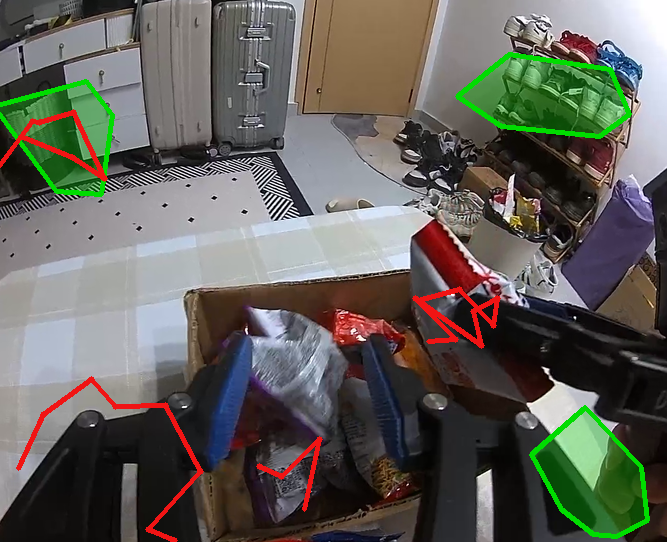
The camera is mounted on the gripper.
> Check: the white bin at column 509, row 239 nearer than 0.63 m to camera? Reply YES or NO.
NO
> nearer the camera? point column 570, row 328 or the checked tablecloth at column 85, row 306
Point column 570, row 328
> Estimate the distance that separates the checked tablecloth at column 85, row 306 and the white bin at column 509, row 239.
1.061 m
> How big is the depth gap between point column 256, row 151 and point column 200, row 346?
1.407 m
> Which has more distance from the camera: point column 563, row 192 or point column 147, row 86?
Point column 563, row 192
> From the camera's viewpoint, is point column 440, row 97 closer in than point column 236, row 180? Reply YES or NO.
NO
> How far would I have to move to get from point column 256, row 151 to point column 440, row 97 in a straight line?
1.656 m
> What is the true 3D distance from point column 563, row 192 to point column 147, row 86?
2.123 m
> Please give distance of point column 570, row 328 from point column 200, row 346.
0.218 m
